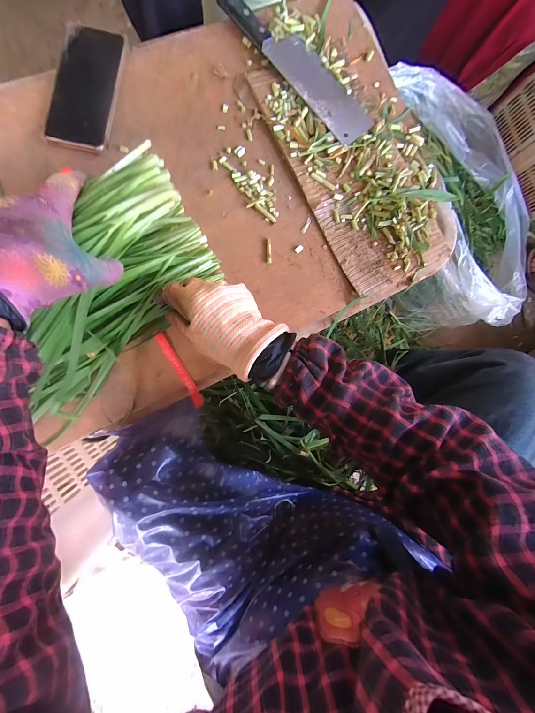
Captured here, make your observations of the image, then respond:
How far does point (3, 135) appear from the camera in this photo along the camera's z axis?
13.28 inches

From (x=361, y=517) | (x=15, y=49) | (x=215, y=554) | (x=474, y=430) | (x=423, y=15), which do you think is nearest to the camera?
(x=474, y=430)

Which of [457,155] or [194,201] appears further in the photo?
[457,155]

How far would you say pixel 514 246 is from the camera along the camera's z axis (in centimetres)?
60.9

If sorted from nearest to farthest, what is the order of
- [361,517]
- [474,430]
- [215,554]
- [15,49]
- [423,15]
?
[474,430]
[215,554]
[361,517]
[423,15]
[15,49]

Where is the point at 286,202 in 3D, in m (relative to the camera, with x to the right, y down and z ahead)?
(0.027, -0.221, 0.380)

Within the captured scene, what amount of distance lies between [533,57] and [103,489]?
4.022ft

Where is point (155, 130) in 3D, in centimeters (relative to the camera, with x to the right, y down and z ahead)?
(-15.3, -31.0, 36.3)

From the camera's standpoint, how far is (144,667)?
762mm

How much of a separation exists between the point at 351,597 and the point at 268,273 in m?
0.364

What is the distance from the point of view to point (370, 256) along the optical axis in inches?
15.41

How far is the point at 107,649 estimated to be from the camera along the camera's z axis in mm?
753

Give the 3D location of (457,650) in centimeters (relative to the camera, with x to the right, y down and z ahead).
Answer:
(12.4, 19.1, 17.2)

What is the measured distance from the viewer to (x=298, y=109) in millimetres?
370

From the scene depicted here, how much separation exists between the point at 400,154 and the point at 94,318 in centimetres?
48.7

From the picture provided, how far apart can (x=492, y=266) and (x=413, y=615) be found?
76.5 centimetres

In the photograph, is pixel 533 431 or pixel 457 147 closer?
pixel 533 431

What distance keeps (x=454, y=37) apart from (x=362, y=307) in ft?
2.476

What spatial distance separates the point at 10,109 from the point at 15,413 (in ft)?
1.398

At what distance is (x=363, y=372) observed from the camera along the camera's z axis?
262 millimetres

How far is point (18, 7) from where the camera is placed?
2.264 feet

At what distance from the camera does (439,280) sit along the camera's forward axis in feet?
1.937

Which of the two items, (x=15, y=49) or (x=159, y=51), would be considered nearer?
(x=159, y=51)
